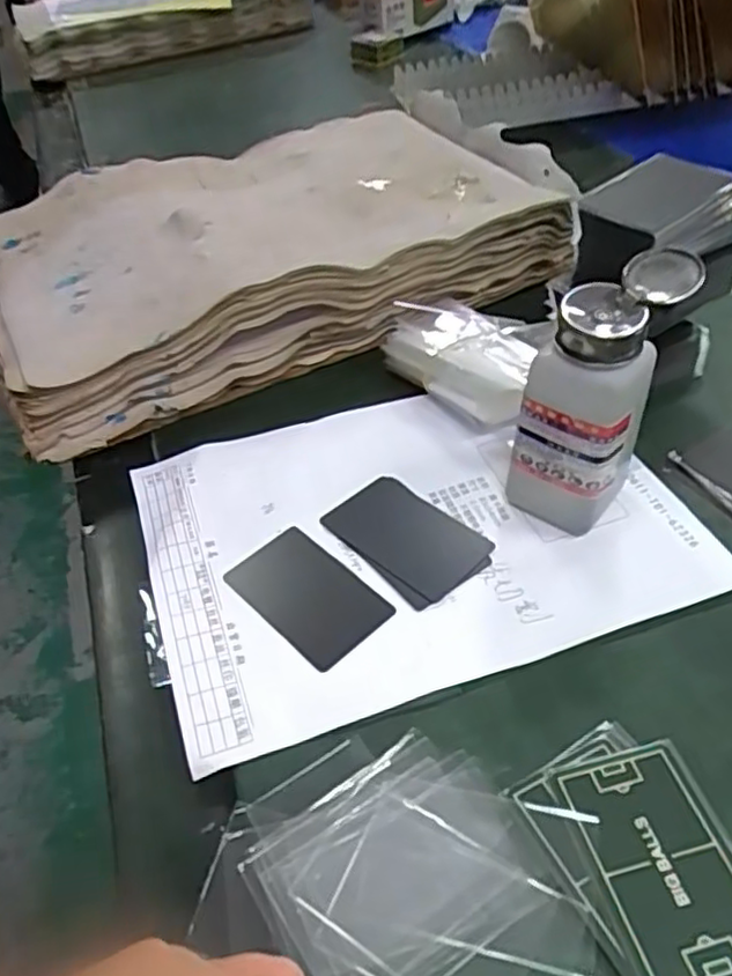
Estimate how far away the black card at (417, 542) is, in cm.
42.3
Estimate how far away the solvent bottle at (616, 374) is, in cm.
38.7
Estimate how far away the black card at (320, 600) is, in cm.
39.8
